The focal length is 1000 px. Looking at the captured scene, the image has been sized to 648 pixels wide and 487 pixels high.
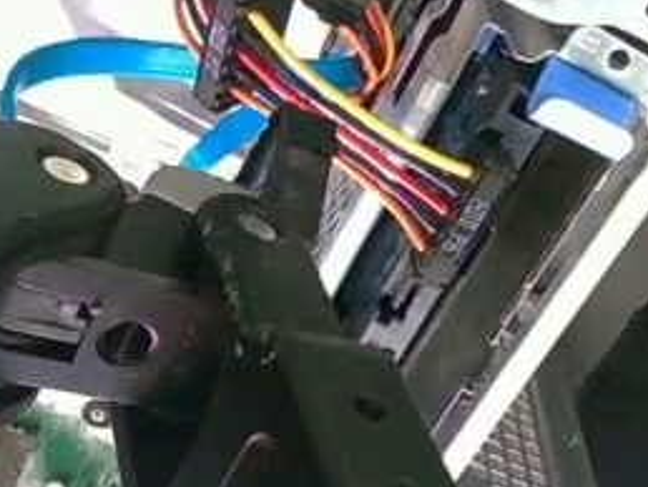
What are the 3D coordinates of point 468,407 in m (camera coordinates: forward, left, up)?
(0.188, -0.028, -0.031)

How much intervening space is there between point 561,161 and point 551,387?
156mm

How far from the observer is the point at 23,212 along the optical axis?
0.10 m

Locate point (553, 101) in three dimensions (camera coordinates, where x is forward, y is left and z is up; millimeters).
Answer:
(149, -35, 21)

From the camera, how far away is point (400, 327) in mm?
181

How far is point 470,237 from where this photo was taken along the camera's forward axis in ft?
0.53

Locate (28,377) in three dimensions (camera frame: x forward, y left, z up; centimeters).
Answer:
(9.9, 2.8, -1.3)

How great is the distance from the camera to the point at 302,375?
0.285 feet

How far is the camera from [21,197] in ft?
0.32

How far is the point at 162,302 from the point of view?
0.10 meters

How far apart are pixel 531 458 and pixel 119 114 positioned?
0.552 ft

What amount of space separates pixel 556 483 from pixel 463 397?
3.60 inches

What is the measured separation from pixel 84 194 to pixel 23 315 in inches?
0.53

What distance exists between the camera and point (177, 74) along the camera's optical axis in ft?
0.65

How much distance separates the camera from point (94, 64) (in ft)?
0.62

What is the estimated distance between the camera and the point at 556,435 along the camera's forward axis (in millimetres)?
284
